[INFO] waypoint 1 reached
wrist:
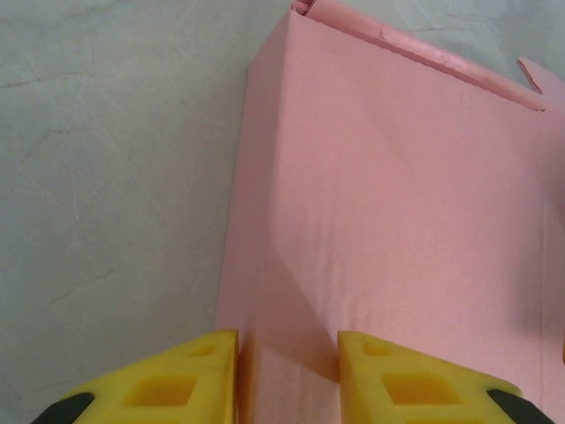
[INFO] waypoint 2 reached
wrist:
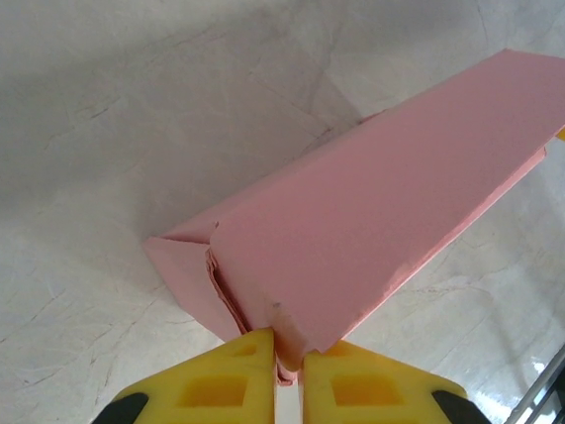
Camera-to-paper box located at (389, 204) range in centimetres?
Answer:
10 centimetres
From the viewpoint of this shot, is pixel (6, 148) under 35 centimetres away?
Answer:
yes
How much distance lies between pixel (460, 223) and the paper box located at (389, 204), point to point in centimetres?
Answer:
2 centimetres
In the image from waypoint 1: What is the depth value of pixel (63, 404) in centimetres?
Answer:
6 centimetres
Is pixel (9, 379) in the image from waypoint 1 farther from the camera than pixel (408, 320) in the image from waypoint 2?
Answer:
no
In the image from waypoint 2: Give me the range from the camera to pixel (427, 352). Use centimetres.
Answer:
28 centimetres
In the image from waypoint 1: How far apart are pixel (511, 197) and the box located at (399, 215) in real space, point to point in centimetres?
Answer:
5 centimetres
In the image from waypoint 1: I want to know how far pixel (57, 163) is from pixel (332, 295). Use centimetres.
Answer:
8 centimetres
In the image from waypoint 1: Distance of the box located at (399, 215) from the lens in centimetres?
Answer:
11 centimetres
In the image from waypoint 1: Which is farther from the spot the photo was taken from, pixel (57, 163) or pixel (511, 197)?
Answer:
pixel (511, 197)
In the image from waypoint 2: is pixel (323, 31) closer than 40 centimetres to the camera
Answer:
yes
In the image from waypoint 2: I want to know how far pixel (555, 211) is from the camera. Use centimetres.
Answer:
36 centimetres
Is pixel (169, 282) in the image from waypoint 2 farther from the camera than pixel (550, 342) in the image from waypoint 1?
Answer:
yes
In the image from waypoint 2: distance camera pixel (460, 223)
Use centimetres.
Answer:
10 centimetres
